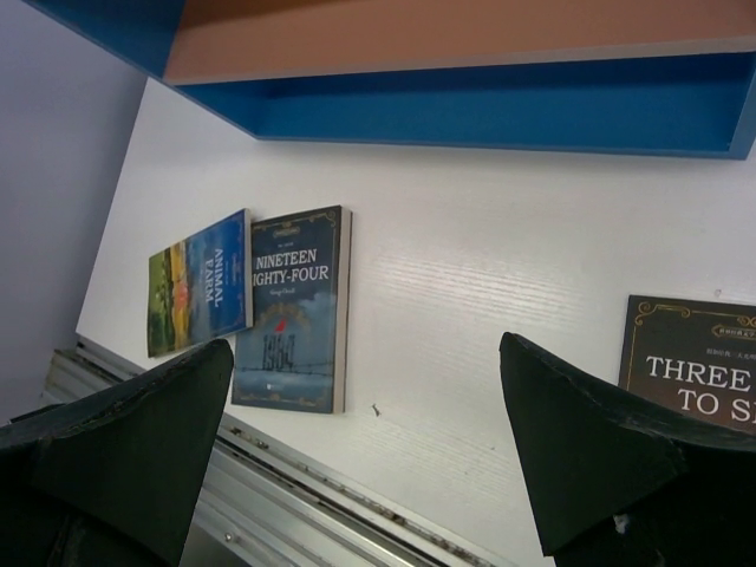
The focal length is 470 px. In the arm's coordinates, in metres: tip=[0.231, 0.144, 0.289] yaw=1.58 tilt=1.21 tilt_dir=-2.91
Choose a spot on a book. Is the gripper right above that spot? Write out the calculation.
Book: pixel (292, 351)
Where the gripper would land: (550, 386)
Offset right in the picture ≈ -0.246 m
Offset up in the picture ≈ 0.045 m
Picture right, in the arm's axes = (cos(yaw), sin(yaw)) = (cos(1.58), sin(1.58)) = (-0.009, 1.000)
Picture up, in the arm's axes = (-sin(yaw), cos(yaw)) = (-1.000, -0.009)
Move = offset right × picture right + offset up × picture up = -0.246 × (-0.009, 1.000) + 0.045 × (-1.000, -0.009) = (-0.043, -0.246) m
Target = tip + move = (0.231, 0.144) + (-0.043, -0.246) = (0.188, -0.102) m
Distance to move = √((-0.043)² + (-0.246)²) = 0.250 m
Lined up (within 0.02 m)? 0.250 ≥ 0.02, so no
